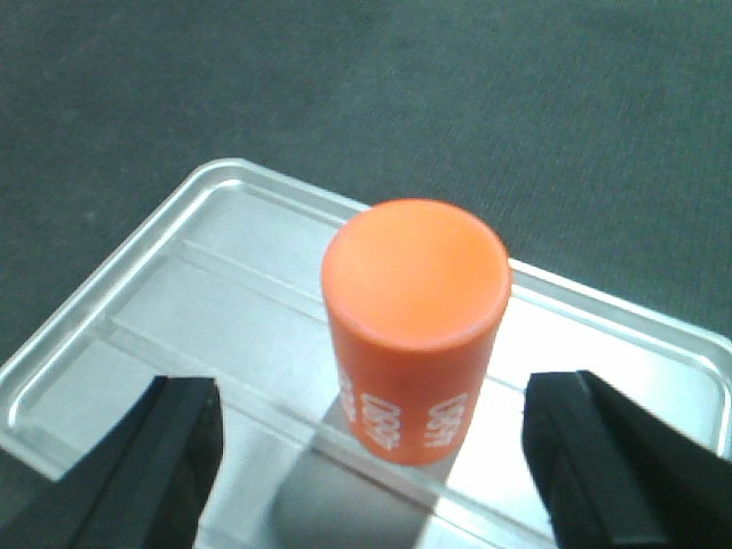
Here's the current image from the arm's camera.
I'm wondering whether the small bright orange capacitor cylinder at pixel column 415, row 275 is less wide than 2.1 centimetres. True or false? false
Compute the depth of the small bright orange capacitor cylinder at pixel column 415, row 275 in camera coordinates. approx. 13.8 centimetres
